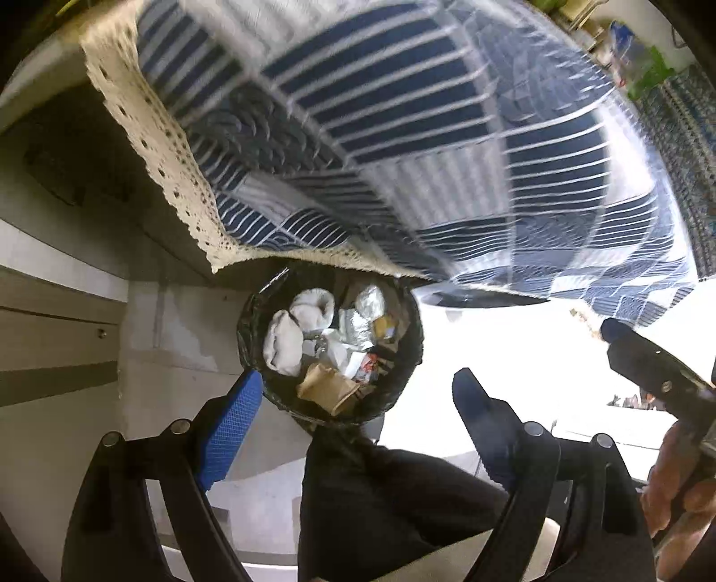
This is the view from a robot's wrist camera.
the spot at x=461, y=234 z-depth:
0.196 m
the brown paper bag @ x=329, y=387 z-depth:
0.388 m
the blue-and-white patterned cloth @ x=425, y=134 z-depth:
0.104 m
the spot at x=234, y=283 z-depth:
0.831 m
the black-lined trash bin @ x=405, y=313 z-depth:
0.423 m
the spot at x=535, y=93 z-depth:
0.076 m
